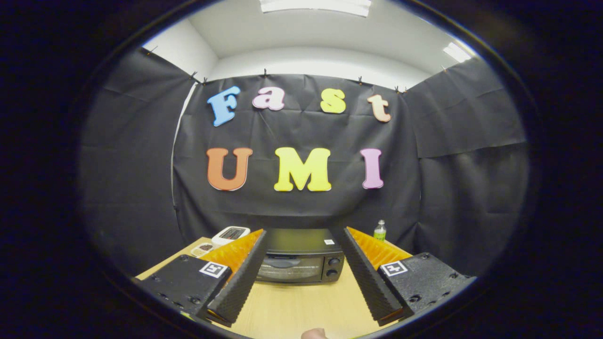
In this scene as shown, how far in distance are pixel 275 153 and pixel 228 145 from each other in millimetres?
381

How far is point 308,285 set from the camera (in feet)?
1.460

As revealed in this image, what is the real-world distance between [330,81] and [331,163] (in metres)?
1.007

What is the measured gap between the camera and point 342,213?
40.42 inches

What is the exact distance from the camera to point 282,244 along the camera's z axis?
50.3 centimetres

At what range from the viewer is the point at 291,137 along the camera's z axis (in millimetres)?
1118

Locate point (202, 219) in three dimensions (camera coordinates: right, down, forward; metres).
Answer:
(-0.759, 0.372, 0.915)

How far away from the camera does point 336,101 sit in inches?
48.80

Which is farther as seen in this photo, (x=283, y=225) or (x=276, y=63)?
(x=276, y=63)

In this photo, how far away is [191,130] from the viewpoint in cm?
100.6

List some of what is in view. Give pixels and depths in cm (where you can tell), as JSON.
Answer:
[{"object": "wooden table", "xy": [301, 306]}, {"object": "small green-labelled bottle", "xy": [379, 230], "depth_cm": 69.1}, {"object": "black toaster oven", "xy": [301, 256], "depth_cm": 43.6}]

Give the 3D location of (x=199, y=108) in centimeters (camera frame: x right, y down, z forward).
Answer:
(-100.3, -73.6, 107.4)

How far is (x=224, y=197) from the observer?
37.99 inches

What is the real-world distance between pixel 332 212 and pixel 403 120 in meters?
1.220

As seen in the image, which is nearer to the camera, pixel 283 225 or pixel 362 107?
pixel 283 225

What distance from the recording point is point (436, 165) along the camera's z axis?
915 mm

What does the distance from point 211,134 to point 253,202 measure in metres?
0.721
